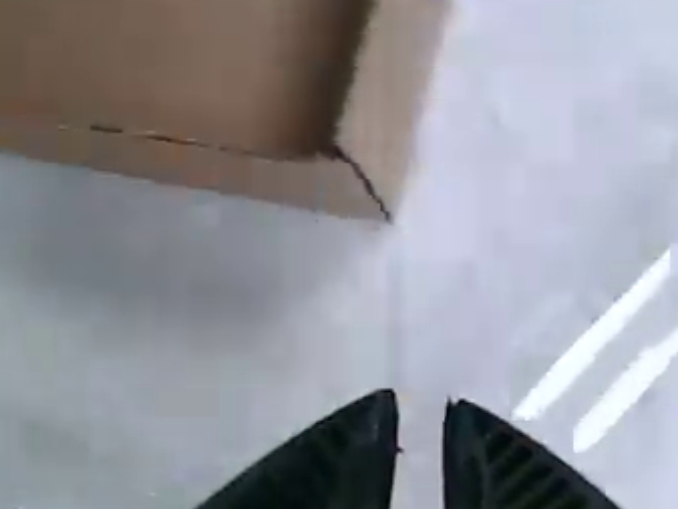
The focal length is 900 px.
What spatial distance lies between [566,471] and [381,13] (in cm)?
9.2

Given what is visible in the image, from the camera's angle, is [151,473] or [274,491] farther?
[151,473]

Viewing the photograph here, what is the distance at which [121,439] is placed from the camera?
21.7 cm

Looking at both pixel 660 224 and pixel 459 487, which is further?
pixel 660 224

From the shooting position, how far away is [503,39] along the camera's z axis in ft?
0.713

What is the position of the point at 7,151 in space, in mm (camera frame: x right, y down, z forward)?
(-78, -24, 233)

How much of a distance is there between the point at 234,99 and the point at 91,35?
1.61 inches

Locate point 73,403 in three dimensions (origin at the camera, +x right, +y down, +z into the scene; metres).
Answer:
(-0.062, 0.035, 0.222)

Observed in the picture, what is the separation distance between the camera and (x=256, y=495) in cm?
11.1

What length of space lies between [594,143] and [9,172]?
0.465 ft

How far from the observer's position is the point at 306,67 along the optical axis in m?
0.225

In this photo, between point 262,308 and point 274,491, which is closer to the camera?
point 274,491

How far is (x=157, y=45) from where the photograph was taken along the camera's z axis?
235 mm

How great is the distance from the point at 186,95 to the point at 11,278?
0.061m

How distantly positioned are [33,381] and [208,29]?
0.094m

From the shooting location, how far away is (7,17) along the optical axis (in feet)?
0.805

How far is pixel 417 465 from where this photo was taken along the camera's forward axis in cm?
20.1

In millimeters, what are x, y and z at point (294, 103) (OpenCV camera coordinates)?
(-10, -36, 224)

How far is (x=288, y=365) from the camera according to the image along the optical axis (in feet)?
0.696

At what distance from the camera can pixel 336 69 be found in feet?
0.733

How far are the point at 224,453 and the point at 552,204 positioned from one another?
0.095m
